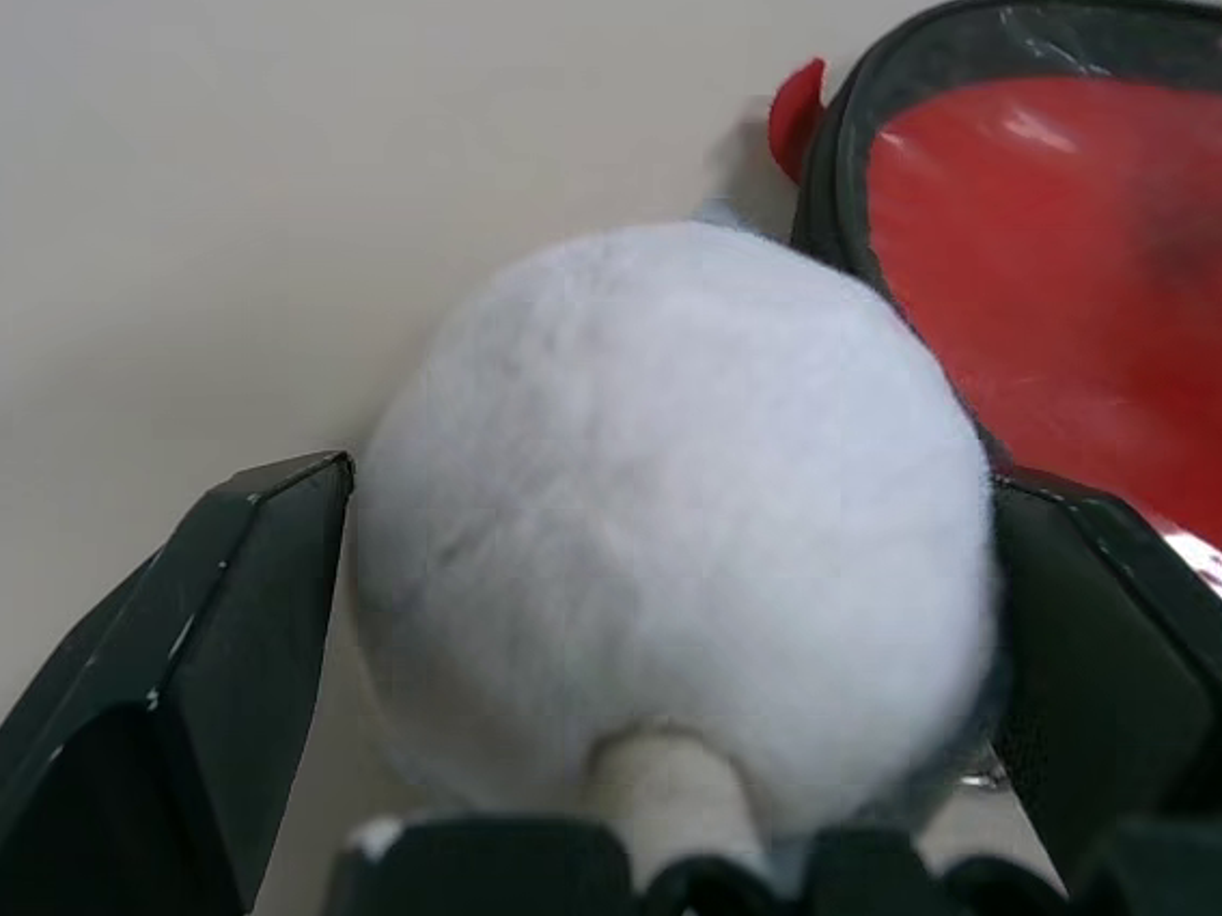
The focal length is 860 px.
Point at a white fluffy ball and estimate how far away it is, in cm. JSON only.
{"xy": [675, 511], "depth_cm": 7.1}
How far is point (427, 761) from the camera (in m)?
0.081
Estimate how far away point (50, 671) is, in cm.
6.1
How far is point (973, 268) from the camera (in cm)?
16.6
